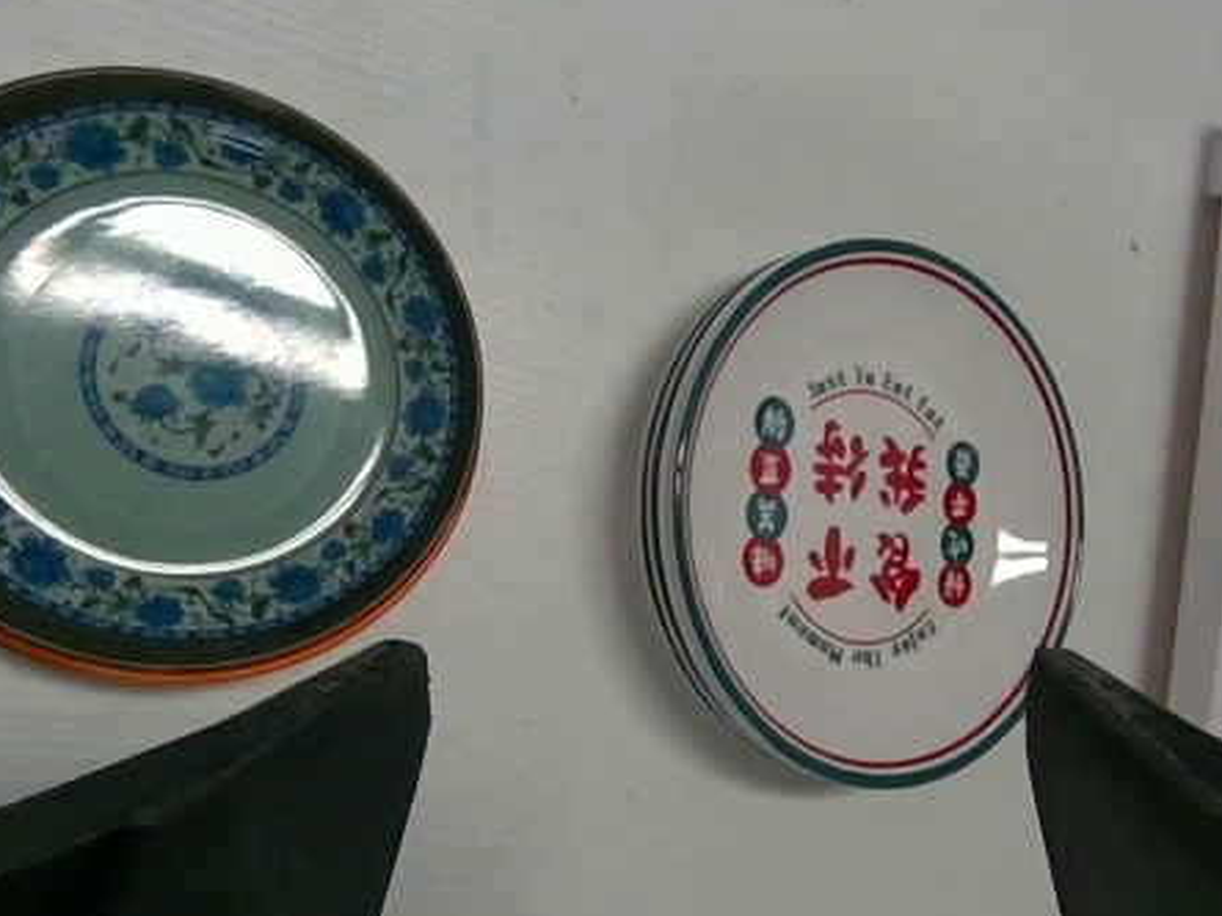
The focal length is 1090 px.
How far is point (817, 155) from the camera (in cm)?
42.4
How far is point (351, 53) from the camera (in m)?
0.322
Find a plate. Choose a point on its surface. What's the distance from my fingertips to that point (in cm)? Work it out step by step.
Where the fingertips would meet: at (720, 671), depth: about 14.9 cm
Plate: at (188, 360), depth: about 28.2 cm
Ahead = object depth - fingertip depth = 28.2 - 14.9 = 13.3 cm
Right of the fingertips: about -14.4 cm
Down from the fingertips: about -6.6 cm
Straight-line distance = sqrt(ahead^2 + right^2 + down^2) = sqrt(13.3^2 + (-14.4)^2 + (-6.6)^2) = 20.7 cm
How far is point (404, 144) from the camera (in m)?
0.331
